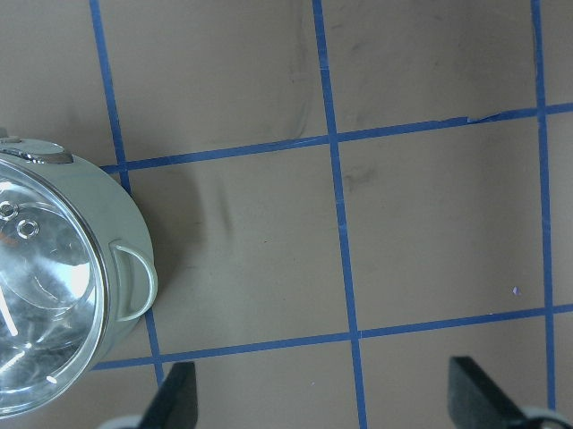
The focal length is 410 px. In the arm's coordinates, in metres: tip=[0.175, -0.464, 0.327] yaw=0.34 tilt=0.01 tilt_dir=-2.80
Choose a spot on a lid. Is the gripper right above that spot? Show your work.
Lid: pixel (52, 279)
Where the gripper would land: (303, 238)
Gap right in the image ≈ -0.269 m
Gap up in the image ≈ -0.033 m
Image right, in the arm's axes = (cos(yaw), sin(yaw)) = (cos(0.34), sin(0.34)) = (0.943, 0.333)
Image up, in the arm's axes = (-sin(yaw), cos(yaw)) = (-0.333, 0.943)
Move = gap right × image right + gap up × image up = -0.269 × (0.943, 0.333) + (-0.033) × (-0.333, 0.943) = (-0.243, -0.121) m
Target = tip + move = (0.175, -0.464) + (-0.243, -0.121) = (-0.068, -0.585) m
Distance to move = √((-0.243)² + (-0.121)²) = 0.271 m
Lined up (within 0.02 m)? 0.271 ≥ 0.02, so no
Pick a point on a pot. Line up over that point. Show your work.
Pot: pixel (78, 277)
Where the gripper would land: (303, 238)
Gap right in the image ≈ -0.243 m
Gap up in the image ≈ -0.032 m
Image right, in the arm's axes = (cos(yaw), sin(yaw)) = (cos(0.34), sin(0.34)) = (0.943, 0.333)
Image up, in the arm's axes = (-sin(yaw), cos(yaw)) = (-0.333, 0.943)
Move = gap right × image right + gap up × image up = -0.243 × (0.943, 0.333) + (-0.032) × (-0.333, 0.943) = (-0.218, -0.111) m
Target = tip + move = (0.175, -0.464) + (-0.218, -0.111) = (-0.043, -0.575) m
Distance to move = √((-0.218)² + (-0.111)²) = 0.245 m
Lined up to begin with (within 0.02 m)? 0.245 ≥ 0.02, so no
